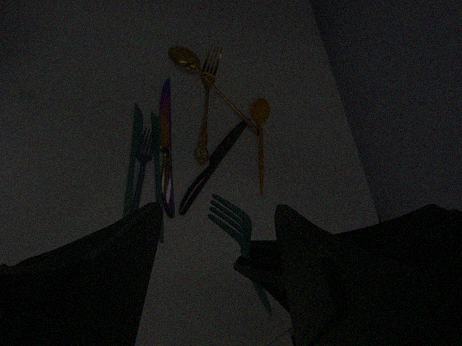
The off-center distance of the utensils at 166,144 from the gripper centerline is 9 cm left.
